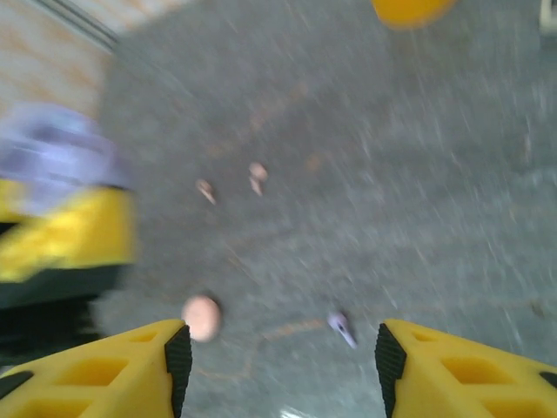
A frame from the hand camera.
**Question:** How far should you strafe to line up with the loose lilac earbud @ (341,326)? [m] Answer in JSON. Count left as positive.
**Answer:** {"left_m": -0.055}

